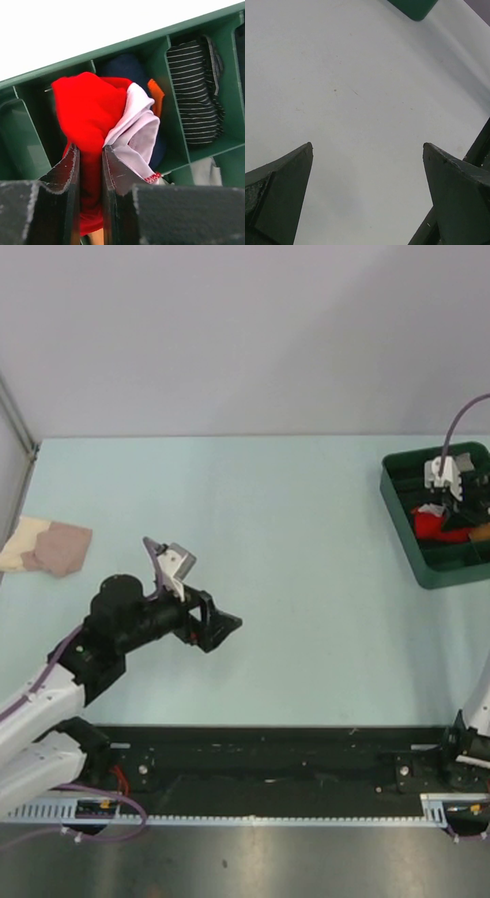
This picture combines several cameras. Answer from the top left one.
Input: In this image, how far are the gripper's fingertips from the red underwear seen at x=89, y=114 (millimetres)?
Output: The fingertips are 32 millimetres from the red underwear seen at x=89, y=114.
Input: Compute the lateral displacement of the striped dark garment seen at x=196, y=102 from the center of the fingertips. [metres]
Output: Should be 0.096 metres to the right.
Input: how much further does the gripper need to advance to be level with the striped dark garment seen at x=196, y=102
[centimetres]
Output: Around 5.0 centimetres to go.
